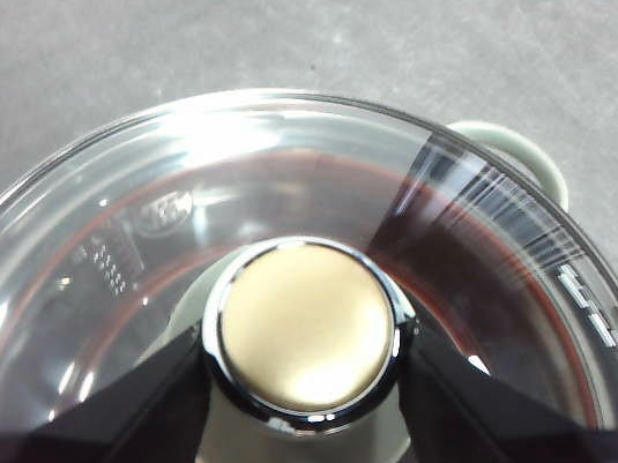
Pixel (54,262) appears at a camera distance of 197 millimeters.
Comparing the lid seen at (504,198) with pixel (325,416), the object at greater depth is the lid seen at (504,198).
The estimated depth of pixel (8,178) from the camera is 359 millimeters.
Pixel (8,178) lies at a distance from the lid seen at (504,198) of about 320 millimeters.
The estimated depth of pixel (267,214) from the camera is 232 millimeters.
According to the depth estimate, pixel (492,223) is 220 millimeters from the camera.
